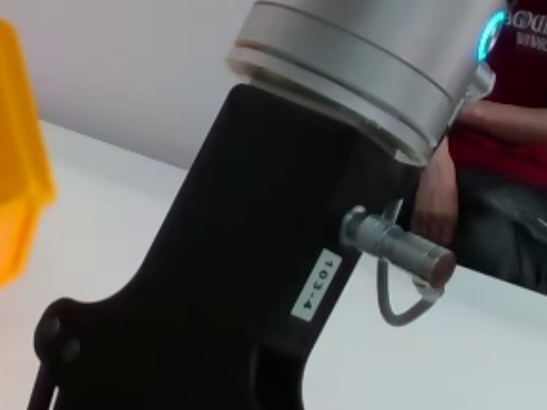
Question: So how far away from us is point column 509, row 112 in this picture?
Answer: around 84.9 in

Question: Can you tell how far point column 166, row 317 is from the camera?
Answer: around 11.0 in

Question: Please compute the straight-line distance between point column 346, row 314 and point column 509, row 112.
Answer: around 63.2 in

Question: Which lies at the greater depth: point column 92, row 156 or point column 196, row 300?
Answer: point column 92, row 156

